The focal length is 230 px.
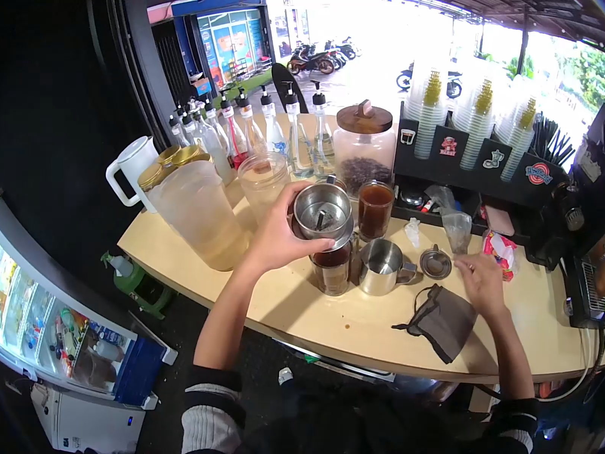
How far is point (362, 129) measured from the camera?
16.94 inches

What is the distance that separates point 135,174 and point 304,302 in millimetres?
655

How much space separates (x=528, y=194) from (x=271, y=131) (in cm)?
73.3

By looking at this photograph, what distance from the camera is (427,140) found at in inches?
15.84

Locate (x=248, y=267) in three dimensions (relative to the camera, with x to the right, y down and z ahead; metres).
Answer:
(-0.069, 0.051, 0.289)

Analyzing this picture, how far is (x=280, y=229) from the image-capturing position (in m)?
0.289

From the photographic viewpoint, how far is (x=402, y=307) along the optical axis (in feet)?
1.286

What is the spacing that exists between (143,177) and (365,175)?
2.001ft

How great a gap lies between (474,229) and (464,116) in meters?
0.255

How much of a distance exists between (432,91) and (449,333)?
1.465 feet

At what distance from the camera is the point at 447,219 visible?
1.344 ft

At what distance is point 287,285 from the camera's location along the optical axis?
1.521 feet

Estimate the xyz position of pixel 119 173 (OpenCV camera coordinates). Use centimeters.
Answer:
(-60.6, -17.6, 57.1)

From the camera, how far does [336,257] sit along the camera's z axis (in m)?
0.386

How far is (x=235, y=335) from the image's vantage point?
0.304 metres

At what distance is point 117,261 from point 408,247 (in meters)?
1.645

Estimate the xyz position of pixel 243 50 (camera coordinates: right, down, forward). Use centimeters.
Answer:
(-229.4, -635.1, 639.4)

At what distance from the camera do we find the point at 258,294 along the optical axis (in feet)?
1.524
